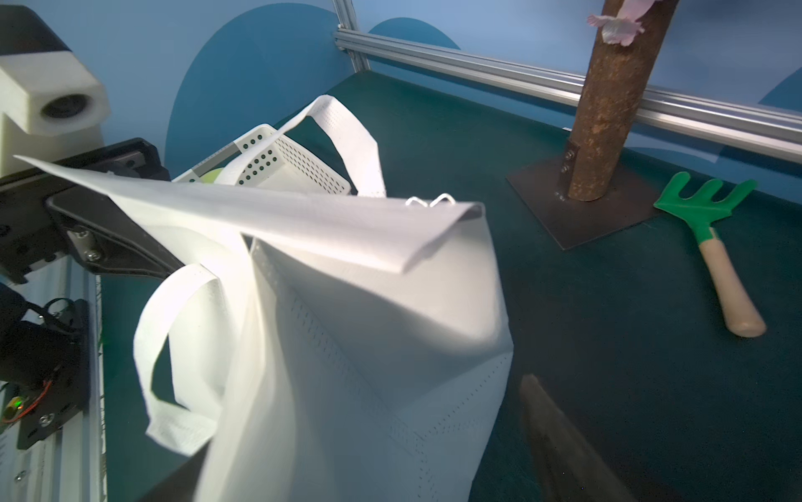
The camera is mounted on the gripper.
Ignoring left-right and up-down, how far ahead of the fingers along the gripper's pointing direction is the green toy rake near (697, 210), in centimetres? 24.3 centimetres
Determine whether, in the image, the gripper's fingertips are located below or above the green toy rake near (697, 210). Below
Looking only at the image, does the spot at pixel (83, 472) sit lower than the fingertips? Yes
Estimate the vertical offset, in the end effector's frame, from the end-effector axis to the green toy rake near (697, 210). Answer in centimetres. Down by 3.0 centimetres
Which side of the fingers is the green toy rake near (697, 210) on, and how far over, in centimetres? Right by 33.5 centimetres
